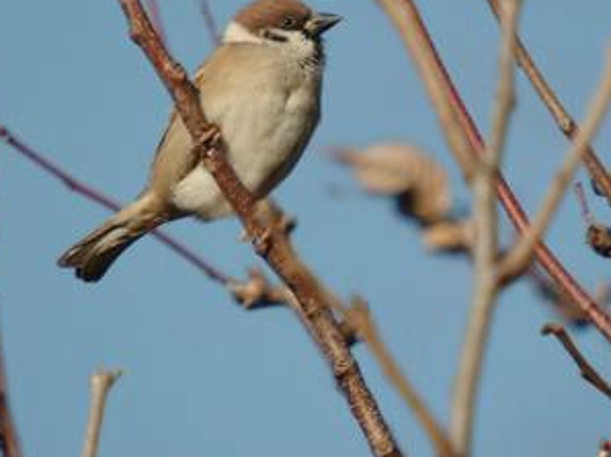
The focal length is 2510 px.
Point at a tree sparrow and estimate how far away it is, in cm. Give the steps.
Pixel: (245, 115)
Edges: (95, 279), (327, 13)
Apparent size = sqrt((327 - 95)**2 + (279 - 13)**2) = 353 px
True size ~ 12.5 cm
Distance from the camera = focal length * true size / apparent size = 2510 * 12.5 / 353 = 88.9 cm
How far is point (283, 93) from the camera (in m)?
0.886
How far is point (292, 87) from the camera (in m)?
0.889
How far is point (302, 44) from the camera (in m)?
0.909
